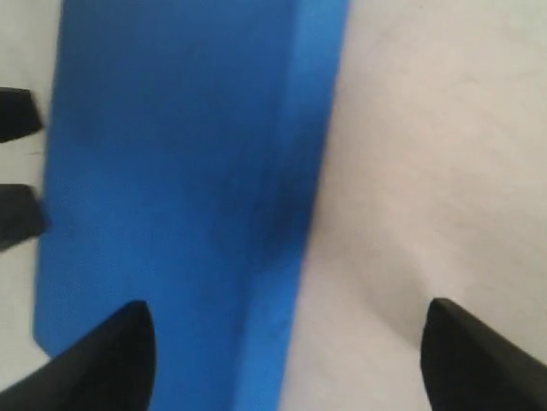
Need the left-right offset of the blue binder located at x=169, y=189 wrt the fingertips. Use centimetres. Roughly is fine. 4 to the left
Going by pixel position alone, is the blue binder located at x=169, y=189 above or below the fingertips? above
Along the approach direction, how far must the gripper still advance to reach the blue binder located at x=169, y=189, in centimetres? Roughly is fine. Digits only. 7
